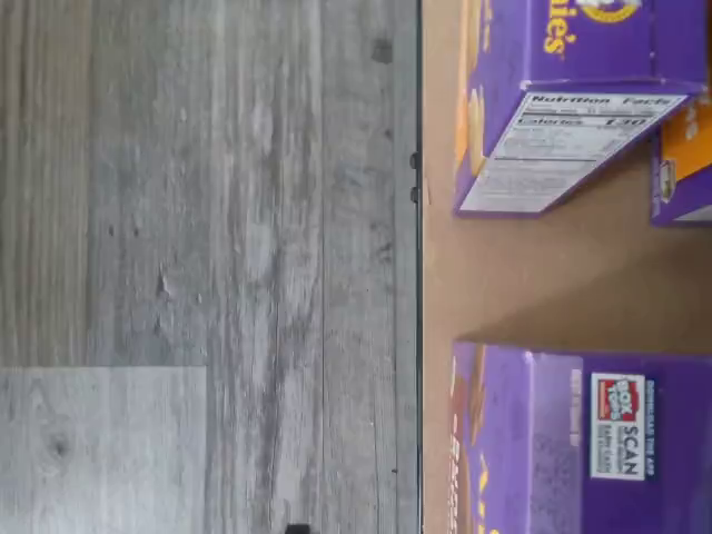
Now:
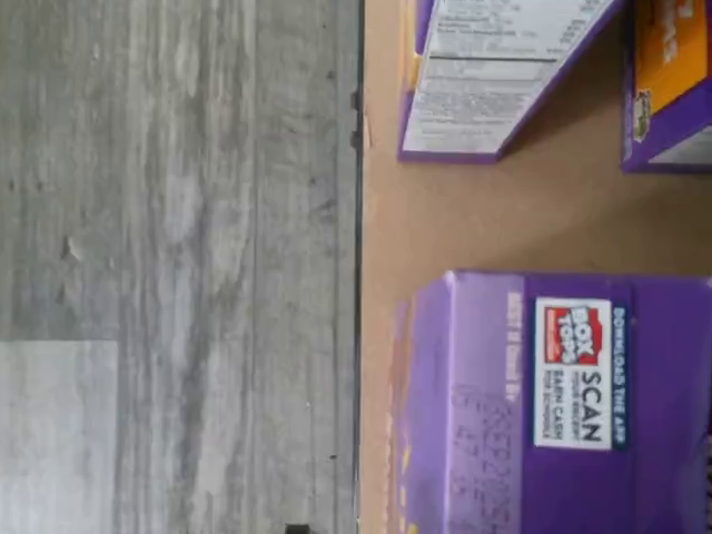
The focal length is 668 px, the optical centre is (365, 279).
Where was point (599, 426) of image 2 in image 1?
[636, 464]
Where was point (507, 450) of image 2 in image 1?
[571, 480]
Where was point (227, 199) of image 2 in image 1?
[298, 243]
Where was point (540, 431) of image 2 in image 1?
[594, 467]
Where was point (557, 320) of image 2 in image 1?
[607, 389]
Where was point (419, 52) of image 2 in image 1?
[486, 155]
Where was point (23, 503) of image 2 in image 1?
[125, 510]
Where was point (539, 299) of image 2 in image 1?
[593, 374]
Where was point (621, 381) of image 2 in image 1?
[651, 432]
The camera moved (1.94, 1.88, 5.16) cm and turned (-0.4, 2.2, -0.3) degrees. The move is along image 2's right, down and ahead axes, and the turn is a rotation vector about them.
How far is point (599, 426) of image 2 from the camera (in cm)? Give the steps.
Same point in image 1: (636, 464)
Lens distortion: small
Corrected for the turn = (636, 464) rotated by (0.4, -2.2, 0.3) degrees = (605, 458)
Parallax in y = 458 - 426 = 32 px
Pixels from centre = 458 - 279 = 179 px
Depth = (focal length * move down - pixels from centre * move ahead) / parallax = (668 * 1.88 - 179 * 5.16) / 32 = (1255.84 - 923.64) / 32 = 332.2 / 32 = 10.4 cm
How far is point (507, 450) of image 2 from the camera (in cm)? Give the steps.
Same point in image 1: (571, 480)
Lens distortion: small
Corrected for the turn = (571, 480) rotated by (0.4, -2.2, 0.3) degrees = (542, 474)
Parallax in x = 542 - 507 = 35 px
Pixels from centre = 542 - 365 = 177 px
Depth = (focal length * move right - pixels from centre * move ahead) / parallax = (668 * 1.94 - 177 * 5.16) / 35 = (1295.92 - 913.32) / 35 = 382.6 / 35 = 10.9 cm
